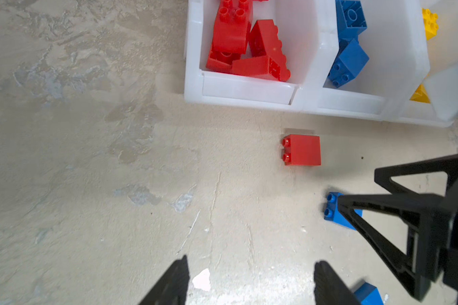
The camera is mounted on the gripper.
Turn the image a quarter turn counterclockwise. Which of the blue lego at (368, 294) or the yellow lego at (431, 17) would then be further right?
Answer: The blue lego
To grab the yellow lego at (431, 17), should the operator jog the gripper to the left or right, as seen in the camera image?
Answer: Right
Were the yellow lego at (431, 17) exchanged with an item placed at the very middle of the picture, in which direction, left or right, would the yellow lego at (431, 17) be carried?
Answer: Left
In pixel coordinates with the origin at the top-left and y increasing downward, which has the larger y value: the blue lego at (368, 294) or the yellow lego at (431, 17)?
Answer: The blue lego
